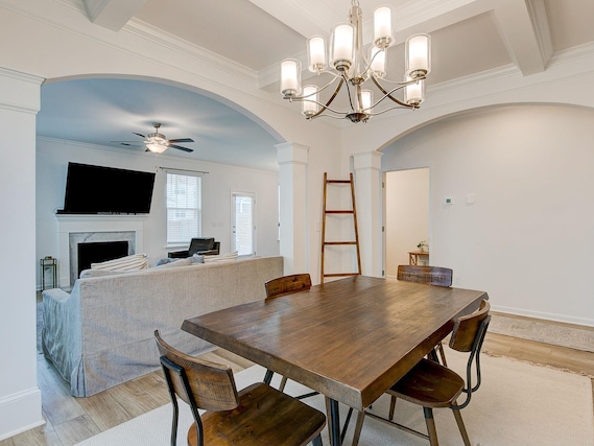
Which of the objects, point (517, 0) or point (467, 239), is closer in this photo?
point (517, 0)

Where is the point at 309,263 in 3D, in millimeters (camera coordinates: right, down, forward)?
(152, 491, 3935)

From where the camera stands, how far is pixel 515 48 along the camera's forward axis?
8.21ft

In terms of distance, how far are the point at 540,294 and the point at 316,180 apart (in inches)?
122

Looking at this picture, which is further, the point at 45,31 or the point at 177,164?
the point at 177,164

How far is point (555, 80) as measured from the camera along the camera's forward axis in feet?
9.52

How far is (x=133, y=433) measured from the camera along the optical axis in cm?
191

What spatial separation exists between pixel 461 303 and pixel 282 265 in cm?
216

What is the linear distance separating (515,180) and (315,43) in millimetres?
3591

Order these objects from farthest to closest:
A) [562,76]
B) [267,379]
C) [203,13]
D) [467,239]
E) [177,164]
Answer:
1. [177,164]
2. [467,239]
3. [562,76]
4. [203,13]
5. [267,379]

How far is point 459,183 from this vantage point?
457 centimetres

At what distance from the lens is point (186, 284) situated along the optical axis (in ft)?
9.49

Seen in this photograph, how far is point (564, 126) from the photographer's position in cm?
383

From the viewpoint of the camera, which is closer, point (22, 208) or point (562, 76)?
point (22, 208)

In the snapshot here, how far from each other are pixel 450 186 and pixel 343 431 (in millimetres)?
3879

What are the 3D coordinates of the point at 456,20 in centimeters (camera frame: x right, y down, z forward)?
(105, -134, 215)

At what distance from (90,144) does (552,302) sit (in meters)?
7.79

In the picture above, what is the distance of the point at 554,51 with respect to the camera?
2.80 m

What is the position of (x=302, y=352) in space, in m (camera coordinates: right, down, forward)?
(0.02, 0.48, 1.21)

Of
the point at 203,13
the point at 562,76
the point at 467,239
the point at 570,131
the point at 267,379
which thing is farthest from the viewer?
the point at 467,239

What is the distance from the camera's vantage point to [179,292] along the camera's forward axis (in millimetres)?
2845

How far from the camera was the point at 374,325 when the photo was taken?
150 cm

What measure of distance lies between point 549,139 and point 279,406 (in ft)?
14.5
